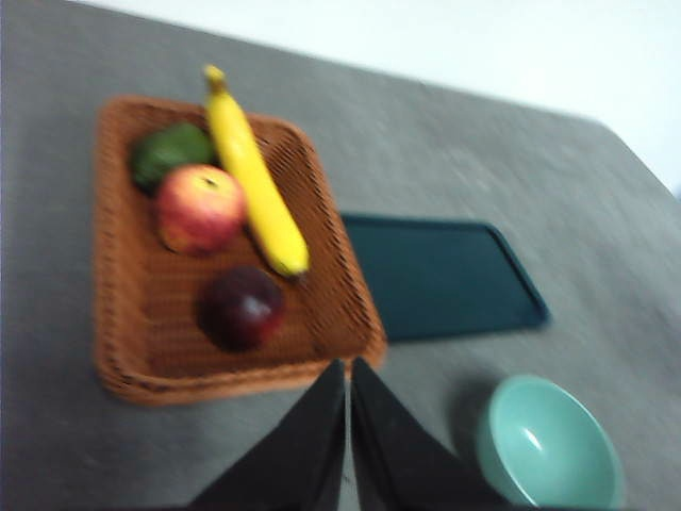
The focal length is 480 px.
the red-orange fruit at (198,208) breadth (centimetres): 6.7
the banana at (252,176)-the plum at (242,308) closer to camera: plum
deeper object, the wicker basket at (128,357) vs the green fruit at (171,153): green fruit
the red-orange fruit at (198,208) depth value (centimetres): 36.7
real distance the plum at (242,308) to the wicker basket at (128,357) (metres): 0.077
